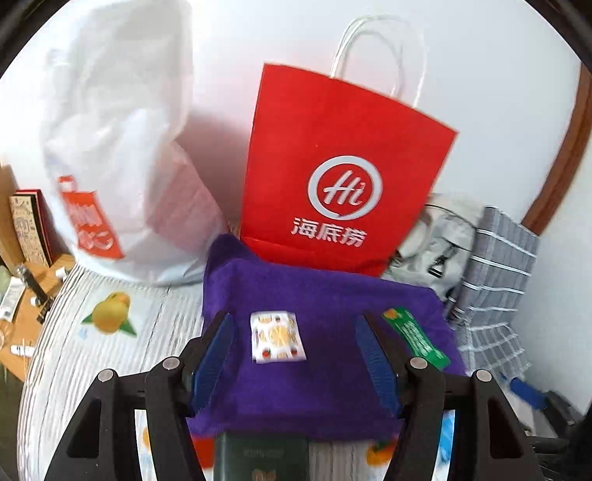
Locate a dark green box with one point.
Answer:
[261,461]

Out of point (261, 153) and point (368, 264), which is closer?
point (261, 153)

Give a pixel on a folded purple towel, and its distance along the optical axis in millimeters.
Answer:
[321,296], 325 millimeters

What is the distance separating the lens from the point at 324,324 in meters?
0.301

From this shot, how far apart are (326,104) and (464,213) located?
271 mm

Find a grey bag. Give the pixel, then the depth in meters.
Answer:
[439, 233], 0.333 meters

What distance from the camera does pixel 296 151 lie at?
0.237 m

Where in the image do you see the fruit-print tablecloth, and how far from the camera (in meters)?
[103,326], 0.213 meters

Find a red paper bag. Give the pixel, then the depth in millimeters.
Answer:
(337, 178), 256 millimeters

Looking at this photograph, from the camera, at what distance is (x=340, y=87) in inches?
7.58

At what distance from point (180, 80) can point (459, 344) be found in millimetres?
474

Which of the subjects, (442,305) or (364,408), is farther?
(442,305)

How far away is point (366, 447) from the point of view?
7.38 inches

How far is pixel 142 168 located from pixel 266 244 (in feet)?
0.657

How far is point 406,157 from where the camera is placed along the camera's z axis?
0.775 feet

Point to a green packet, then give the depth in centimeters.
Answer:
(416, 338), 30.0 centimeters

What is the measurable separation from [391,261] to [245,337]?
0.953ft

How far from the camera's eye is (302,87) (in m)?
0.193

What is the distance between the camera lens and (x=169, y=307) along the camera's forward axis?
0.264 metres

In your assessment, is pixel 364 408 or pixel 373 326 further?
pixel 364 408

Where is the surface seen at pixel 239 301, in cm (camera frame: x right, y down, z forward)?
(-6.8, 7.3, 27.8)

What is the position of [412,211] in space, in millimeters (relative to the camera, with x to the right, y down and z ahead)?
(151, -39, 285)

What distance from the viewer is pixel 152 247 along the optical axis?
212mm
